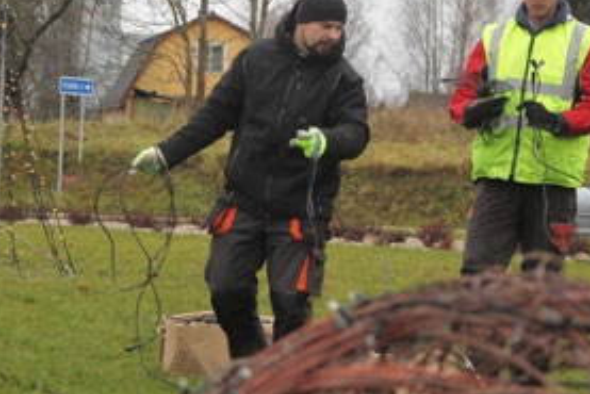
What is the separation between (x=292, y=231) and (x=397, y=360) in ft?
11.3

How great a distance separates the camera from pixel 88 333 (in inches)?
302

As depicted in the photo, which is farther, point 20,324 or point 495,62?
point 20,324

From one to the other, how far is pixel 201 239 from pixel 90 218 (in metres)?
2.55

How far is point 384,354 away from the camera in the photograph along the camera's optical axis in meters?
2.25

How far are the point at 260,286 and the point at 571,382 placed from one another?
8090 millimetres

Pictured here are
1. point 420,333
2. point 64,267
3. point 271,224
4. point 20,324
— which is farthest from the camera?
point 64,267

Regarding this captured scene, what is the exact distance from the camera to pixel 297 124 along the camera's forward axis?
5489mm

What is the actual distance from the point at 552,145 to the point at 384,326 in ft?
14.2

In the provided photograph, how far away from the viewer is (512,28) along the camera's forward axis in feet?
21.1

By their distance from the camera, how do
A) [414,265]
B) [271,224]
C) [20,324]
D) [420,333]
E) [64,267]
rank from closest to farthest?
[420,333] < [271,224] < [20,324] < [64,267] < [414,265]

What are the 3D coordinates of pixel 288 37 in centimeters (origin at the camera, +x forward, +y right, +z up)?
(563, -3, 72)

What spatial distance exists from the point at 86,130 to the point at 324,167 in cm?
2243

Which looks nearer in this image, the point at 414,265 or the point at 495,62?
the point at 495,62

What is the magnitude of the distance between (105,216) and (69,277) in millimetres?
8889

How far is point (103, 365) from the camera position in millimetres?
6730

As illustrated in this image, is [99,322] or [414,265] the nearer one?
[99,322]

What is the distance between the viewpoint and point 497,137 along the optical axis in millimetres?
6240

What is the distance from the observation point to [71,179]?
78.6 ft

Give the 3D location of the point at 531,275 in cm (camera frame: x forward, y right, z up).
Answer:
(214, 41, -14)

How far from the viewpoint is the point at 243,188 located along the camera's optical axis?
553cm

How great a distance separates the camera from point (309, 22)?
5430 mm

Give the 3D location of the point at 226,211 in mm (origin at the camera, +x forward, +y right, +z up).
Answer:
(5538, -307, -68)
